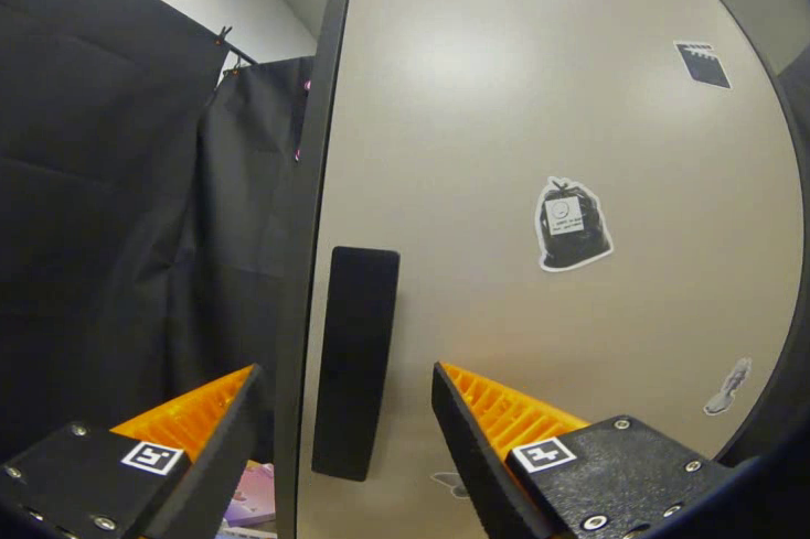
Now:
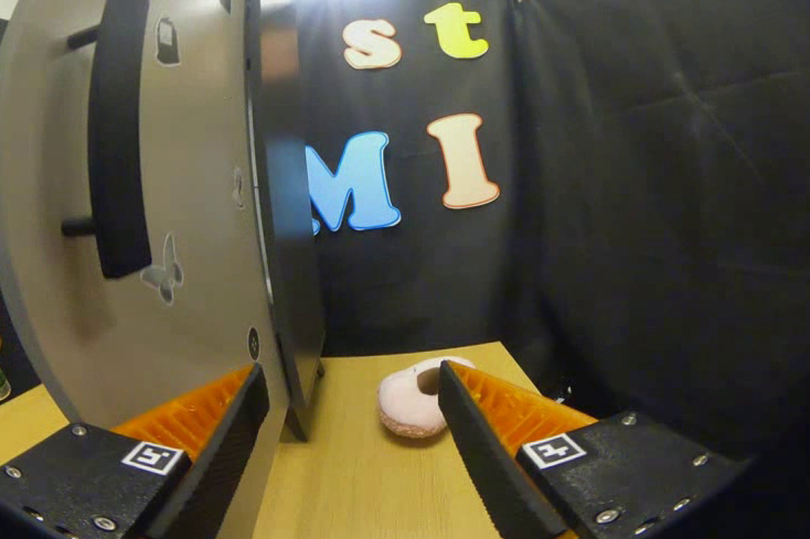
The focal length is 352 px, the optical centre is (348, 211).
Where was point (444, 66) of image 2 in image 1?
hidden
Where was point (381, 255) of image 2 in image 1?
hidden
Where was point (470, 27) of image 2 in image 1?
hidden
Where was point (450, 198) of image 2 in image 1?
hidden
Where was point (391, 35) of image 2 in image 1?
hidden
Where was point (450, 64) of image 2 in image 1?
hidden
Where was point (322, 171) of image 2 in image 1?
hidden
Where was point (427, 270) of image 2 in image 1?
hidden
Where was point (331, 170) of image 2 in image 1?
hidden
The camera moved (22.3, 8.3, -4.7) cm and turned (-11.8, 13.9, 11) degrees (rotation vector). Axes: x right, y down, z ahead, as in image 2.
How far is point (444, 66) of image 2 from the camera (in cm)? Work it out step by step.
In image 1: hidden, so can't triangulate
Depth by eye: about 100.6 cm
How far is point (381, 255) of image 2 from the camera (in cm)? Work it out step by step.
In image 1: hidden, so can't triangulate
Depth by eye: about 92.8 cm
